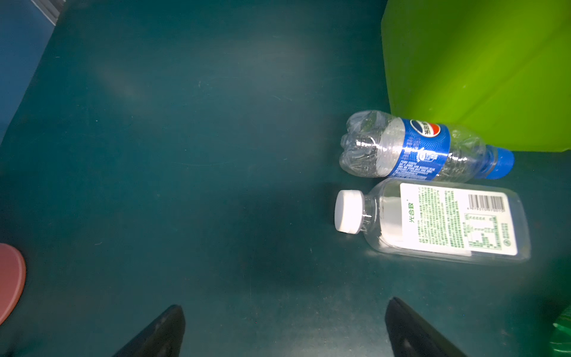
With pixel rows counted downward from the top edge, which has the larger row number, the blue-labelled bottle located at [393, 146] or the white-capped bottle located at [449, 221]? The white-capped bottle.
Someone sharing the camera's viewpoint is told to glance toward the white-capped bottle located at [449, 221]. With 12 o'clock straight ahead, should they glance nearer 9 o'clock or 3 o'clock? 3 o'clock.
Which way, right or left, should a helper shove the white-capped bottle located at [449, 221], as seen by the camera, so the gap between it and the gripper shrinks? Left.
